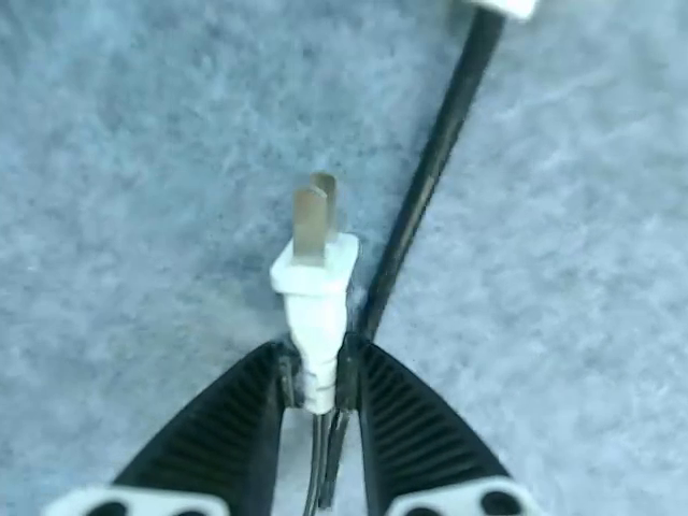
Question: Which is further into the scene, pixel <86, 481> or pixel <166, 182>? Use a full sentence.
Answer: Ranking pixel <86, 481> and pixel <166, 182> by depth, the farther comes out as pixel <86, 481>.

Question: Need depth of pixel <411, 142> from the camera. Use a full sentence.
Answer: Pixel <411, 142> has a depth from the camera of 11.1 cm.

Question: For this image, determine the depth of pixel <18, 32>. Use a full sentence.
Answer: The camera is separated from pixel <18, 32> by 9.8 cm.

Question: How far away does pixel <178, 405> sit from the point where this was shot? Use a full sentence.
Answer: Looking through the camera, pixel <178, 405> is about 14.2 cm away.

